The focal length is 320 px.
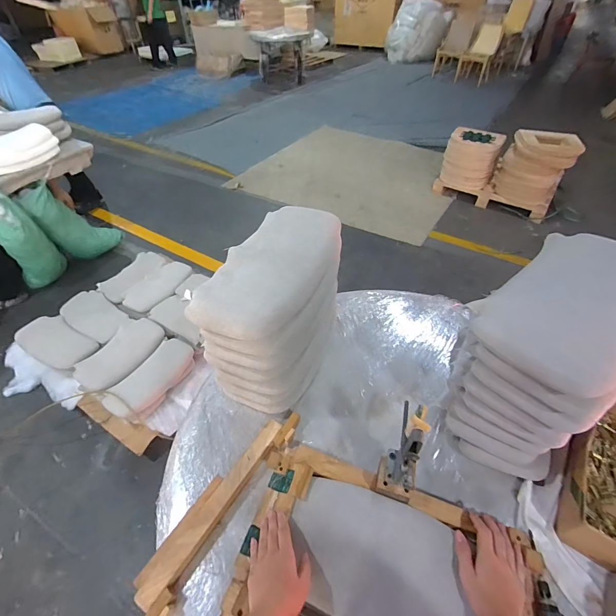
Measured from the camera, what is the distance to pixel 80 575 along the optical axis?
125.3cm

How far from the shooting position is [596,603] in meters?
0.587

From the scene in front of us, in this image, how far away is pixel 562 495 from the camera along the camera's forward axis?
0.690m

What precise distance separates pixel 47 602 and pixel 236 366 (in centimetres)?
135.4

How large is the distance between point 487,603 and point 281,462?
16.34 inches

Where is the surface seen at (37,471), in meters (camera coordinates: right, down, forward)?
(-1.291, 0.779, 1.548)

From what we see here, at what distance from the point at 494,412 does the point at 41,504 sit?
1.899 metres

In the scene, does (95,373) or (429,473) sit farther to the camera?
(95,373)

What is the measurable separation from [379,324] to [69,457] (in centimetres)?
166.1

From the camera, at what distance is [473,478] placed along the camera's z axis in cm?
74.1

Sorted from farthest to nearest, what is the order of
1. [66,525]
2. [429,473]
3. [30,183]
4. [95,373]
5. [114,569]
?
[30,183]
[95,373]
[66,525]
[114,569]
[429,473]

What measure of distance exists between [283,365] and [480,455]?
0.493 metres

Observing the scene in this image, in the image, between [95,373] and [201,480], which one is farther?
[95,373]

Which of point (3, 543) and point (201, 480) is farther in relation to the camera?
point (3, 543)

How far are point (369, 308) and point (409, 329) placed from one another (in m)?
0.161

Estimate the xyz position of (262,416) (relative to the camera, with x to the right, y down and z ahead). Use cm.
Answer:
(-12.0, 28.6, 85.8)

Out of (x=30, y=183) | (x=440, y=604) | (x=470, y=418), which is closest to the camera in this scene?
(x=440, y=604)

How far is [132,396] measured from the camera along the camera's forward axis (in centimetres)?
149.6

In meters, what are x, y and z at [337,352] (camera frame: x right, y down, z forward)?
(0.088, 0.135, 0.984)

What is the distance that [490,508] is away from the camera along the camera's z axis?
28.01 inches

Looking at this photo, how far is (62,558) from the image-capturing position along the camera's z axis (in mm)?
1281

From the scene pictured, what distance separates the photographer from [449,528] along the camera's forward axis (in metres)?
0.611

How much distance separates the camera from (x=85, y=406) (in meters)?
1.646
